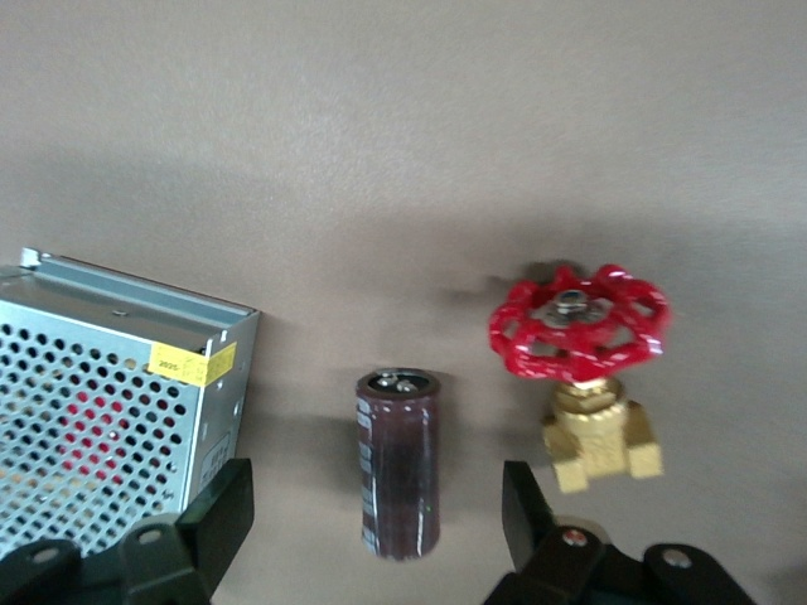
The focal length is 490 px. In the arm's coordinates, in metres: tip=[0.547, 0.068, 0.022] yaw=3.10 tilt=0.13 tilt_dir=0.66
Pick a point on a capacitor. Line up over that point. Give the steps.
Capacitor: pixel (399, 416)
Going straight down, the gripper lands at: (379, 484)
Offset right in the picture ≈ 0.007 m
Offset up in the picture ≈ 0.024 m
Picture right, in the arm's axes = (cos(yaw), sin(yaw)) = (cos(3.10), sin(3.10)) = (-0.999, 0.042)
Picture up, in the arm's axes = (-sin(yaw), cos(yaw)) = (-0.042, -0.999)
Move = offset right · picture right + offset up · picture up = 0.007 · (-0.999, 0.042) + 0.024 · (-0.042, -0.999) = (-0.008, -0.024) m
Goal = tip + move = (0.547, 0.068) + (-0.008, -0.024) = (0.539, 0.044) m
Length of the move = √((-0.008)² + (-0.024)²) = 0.025 m
Lined up before the move (within 0.02 m)? 0.025 ≥ 0.02, so no
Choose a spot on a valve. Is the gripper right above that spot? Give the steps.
Valve: pixel (573, 330)
Going straight down, the gripper lands at: (379, 484)
Offset right in the picture ≈ 0.059 m
Offset up in the picture ≈ 0.058 m
Picture right, in the arm's axes = (cos(yaw), sin(yaw)) = (cos(3.10), sin(3.10)) = (-0.999, 0.042)
Picture up, in the arm's axes = (-sin(yaw), cos(yaw)) = (-0.042, -0.999)
Move = offset right · picture right + offset up · picture up = 0.059 · (-0.999, 0.042) + 0.058 · (-0.042, -0.999) = (-0.061, -0.055) m
Goal = tip + move = (0.547, 0.068) + (-0.061, -0.055) = (0.486, 0.013) m
Length of the move = √((-0.061)² + (-0.055)²) = 0.082 m
Lined up (within 0.02 m)? 0.082 ≥ 0.02, so no
